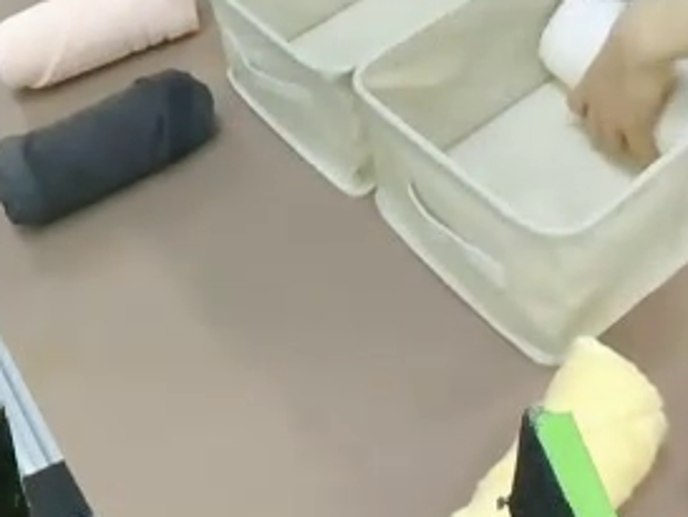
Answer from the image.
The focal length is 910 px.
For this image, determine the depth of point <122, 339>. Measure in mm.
717 millimeters.
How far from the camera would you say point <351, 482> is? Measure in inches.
24.4 inches.
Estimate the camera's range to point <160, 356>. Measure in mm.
About 703 millimeters from the camera.
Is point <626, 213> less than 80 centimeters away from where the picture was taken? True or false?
true
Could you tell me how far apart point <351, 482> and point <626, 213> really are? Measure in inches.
Around 10.1 inches.
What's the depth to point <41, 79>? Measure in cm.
Roughly 88.9 centimeters from the viewpoint.
